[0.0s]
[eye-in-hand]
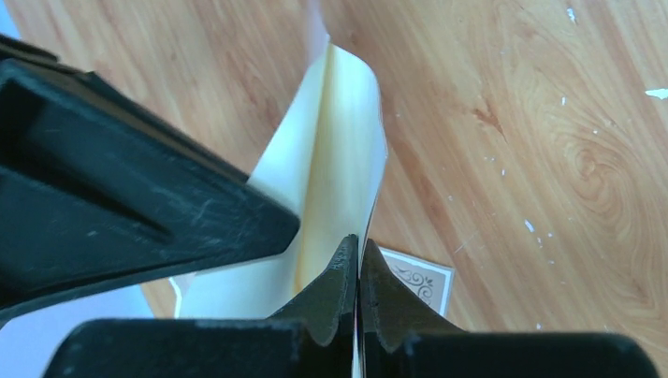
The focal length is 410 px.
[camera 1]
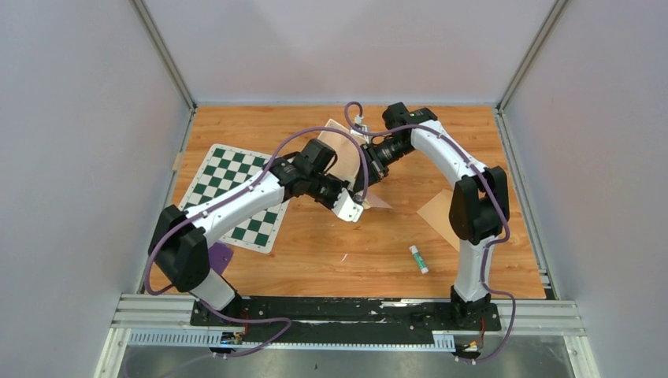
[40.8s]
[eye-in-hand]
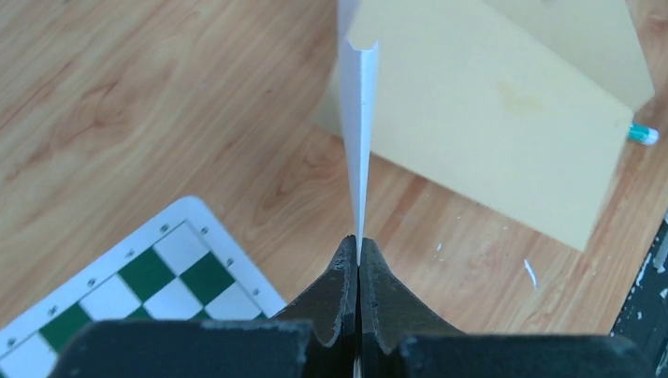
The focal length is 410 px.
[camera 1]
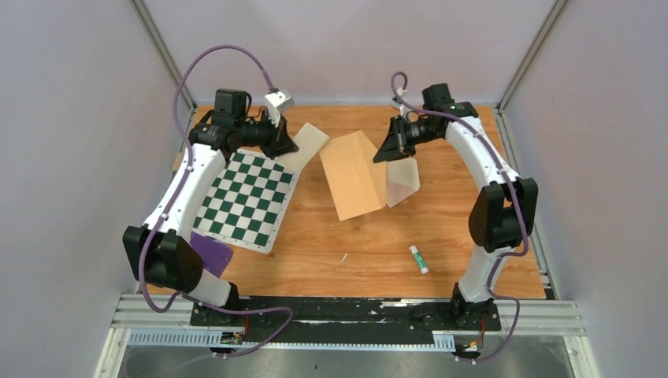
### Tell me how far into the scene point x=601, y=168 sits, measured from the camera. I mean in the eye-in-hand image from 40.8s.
277mm

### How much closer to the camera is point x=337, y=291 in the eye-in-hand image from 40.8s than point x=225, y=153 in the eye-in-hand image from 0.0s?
306mm

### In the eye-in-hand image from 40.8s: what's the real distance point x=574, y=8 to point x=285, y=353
276mm

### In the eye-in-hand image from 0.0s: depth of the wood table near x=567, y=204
235mm

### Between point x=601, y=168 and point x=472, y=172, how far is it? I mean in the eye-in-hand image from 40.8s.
117mm

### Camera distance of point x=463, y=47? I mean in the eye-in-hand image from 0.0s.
252mm

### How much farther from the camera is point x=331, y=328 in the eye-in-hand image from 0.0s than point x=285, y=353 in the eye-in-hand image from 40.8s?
38mm

